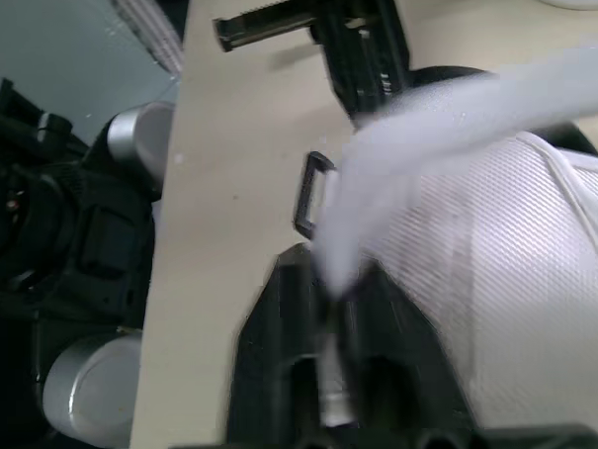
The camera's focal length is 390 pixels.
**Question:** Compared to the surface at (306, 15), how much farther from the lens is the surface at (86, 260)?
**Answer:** Estimated 135mm.

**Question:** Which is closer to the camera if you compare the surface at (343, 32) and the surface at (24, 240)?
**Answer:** The closer one is the surface at (343, 32).

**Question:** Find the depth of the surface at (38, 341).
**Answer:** Estimated at 305mm.

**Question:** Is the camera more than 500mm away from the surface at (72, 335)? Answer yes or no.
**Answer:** No

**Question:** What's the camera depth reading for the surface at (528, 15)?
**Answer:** 174mm from the camera.

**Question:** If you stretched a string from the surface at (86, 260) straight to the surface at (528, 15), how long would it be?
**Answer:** 323mm or so.

